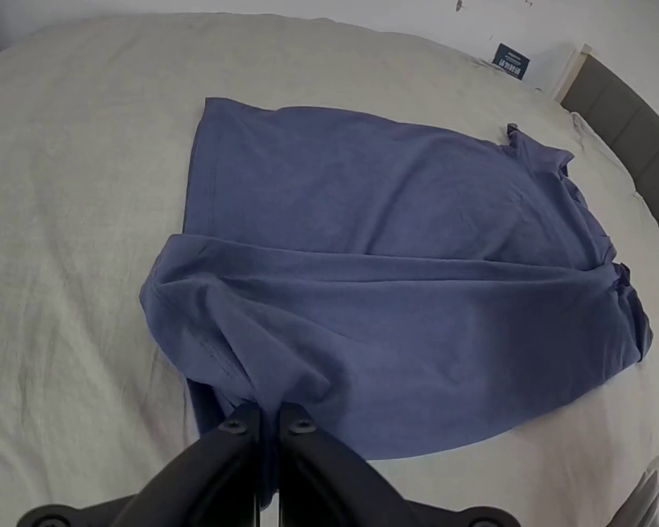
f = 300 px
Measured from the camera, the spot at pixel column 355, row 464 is 6.9 cm away.
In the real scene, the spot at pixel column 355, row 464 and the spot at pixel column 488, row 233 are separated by 28.4 cm, point to point.
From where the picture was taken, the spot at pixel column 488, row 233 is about 29.1 cm away.
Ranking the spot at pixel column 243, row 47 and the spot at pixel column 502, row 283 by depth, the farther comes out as the spot at pixel column 243, row 47.
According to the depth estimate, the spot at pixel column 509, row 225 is 31.3 cm from the camera.
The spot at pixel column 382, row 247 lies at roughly 24.0 cm from the camera.
